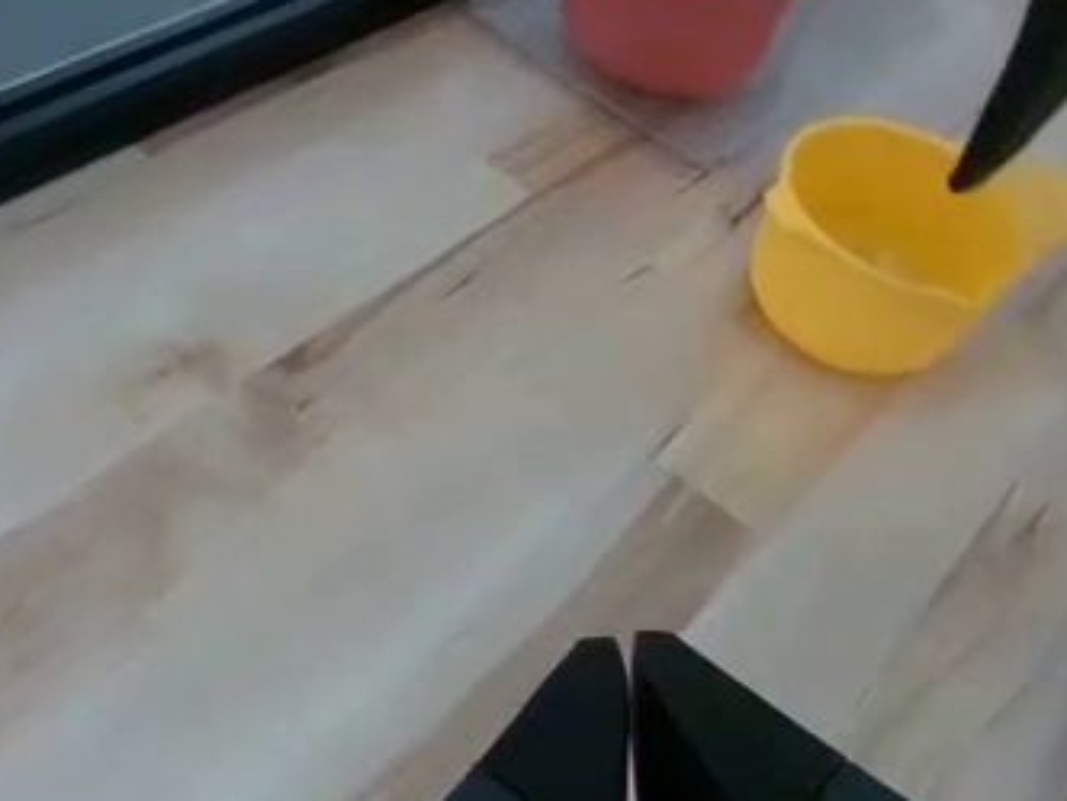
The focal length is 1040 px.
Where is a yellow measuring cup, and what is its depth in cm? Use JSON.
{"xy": [856, 204], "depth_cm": 33.2}
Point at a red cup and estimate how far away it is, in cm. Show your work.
Location: (670, 24)
Edge pixels: (565, 1), (775, 27)
Apparent span = √((775 − 565)² + (27 − 1)²) = 212 px
Actual span ≈ 7.4 cm
Distance = focal length × actual span ÷ apparent span = 1040 × 7.4 ÷ 212 = 36.3 cm
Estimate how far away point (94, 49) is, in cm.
32.0
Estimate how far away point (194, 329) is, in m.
0.288
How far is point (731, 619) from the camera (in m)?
0.267
